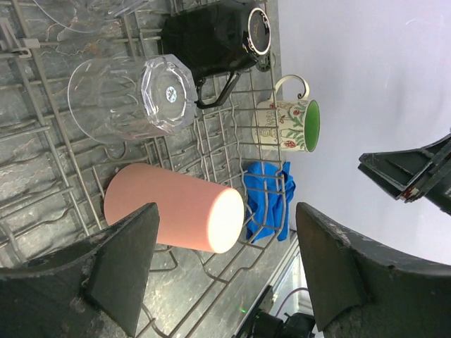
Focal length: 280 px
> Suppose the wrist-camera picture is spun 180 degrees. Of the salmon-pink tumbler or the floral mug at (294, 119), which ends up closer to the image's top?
the salmon-pink tumbler
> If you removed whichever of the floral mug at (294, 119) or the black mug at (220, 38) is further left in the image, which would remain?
the floral mug
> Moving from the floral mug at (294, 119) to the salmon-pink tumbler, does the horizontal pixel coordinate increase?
no
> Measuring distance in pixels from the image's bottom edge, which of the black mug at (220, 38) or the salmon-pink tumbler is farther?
the black mug
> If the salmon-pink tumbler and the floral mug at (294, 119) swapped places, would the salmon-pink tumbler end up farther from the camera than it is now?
yes
